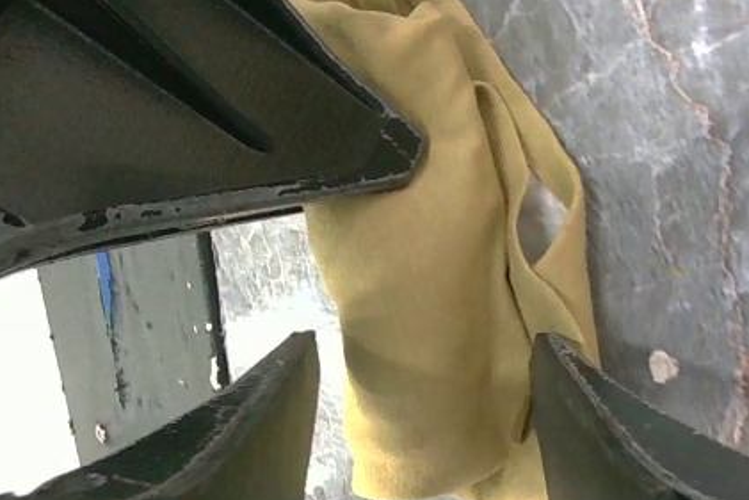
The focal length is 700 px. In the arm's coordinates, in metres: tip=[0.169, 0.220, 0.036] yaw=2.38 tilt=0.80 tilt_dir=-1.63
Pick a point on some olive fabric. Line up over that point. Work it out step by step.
Olive fabric: at (443, 301)
Where the gripper would land: (425, 351)
Error right in the image ≈ 0.012 m
Error up in the image ≈ 0.017 m
Image right, in the arm's axes = (cos(yaw), sin(yaw)) = (cos(2.38), sin(2.38)) = (-0.724, 0.690)
Image up, in the arm's axes = (-sin(yaw), cos(yaw)) = (-0.690, -0.724)
Move = error right × image right + error up × image up = 0.012 × (-0.724, 0.690) + 0.017 × (-0.690, -0.724) = (-0.020, -0.004) m
Goal = tip + move = (0.169, 0.220) + (-0.020, -0.004) = (0.149, 0.216) m
Distance to move = √((-0.020)² + (-0.004)²) = 0.02040 m
Lined up before moving (within 0.02 m)? 0.02040 ≥ 0.02, so no
